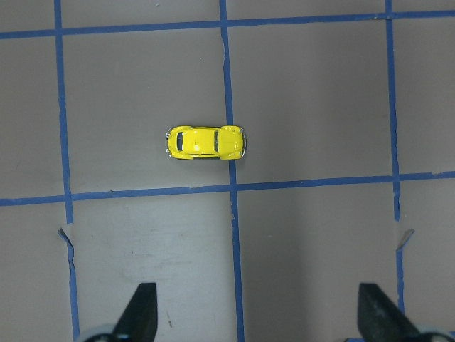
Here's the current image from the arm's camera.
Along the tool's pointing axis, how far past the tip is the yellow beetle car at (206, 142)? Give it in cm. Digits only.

29.6

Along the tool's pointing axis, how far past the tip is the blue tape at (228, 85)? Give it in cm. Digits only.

33.5

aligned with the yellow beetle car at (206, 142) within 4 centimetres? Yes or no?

no

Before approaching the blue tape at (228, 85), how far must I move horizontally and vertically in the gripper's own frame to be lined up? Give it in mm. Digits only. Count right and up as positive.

[-14, 148]

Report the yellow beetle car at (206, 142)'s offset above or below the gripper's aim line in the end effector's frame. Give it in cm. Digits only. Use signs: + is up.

6.6

